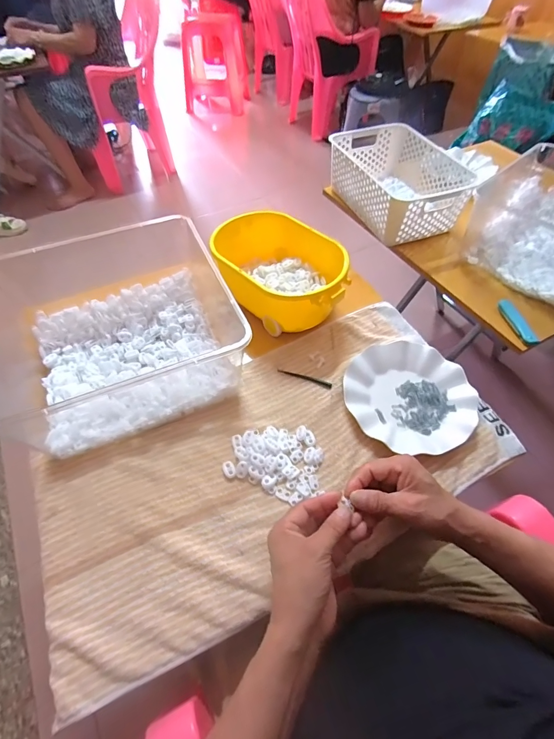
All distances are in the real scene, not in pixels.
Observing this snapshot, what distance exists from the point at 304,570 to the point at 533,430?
115.6 cm

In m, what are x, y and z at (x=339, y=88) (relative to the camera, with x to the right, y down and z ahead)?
(0.363, -1.626, 2.086)

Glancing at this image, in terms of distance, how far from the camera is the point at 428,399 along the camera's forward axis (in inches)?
20.97

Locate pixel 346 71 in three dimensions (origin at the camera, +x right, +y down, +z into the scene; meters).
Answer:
(0.385, -1.655, 2.007)

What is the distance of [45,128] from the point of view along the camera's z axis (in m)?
1.641

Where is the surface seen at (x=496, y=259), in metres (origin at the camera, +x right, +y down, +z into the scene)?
(0.437, -0.219, 0.719)

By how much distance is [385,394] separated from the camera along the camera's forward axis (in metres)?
0.533

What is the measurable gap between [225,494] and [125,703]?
64.1cm

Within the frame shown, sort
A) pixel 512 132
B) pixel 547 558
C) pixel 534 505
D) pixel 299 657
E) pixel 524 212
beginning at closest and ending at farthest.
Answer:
pixel 299 657 < pixel 547 558 < pixel 534 505 < pixel 524 212 < pixel 512 132

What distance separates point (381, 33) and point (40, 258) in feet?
7.776

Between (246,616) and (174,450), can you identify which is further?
(174,450)

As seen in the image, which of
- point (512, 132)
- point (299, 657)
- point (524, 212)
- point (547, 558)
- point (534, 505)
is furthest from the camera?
point (512, 132)

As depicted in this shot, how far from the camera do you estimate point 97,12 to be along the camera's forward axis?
1.435 m

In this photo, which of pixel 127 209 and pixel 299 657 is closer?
pixel 299 657

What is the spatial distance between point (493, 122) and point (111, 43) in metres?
1.556

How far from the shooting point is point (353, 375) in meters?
0.534

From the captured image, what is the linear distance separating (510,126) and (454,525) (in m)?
1.439

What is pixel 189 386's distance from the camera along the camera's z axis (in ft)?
1.653

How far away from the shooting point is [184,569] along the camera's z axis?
0.402 m

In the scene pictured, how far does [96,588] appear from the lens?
1.288ft

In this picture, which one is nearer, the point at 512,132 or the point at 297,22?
the point at 512,132

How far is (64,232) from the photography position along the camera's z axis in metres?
1.763

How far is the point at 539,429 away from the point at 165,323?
3.887 feet
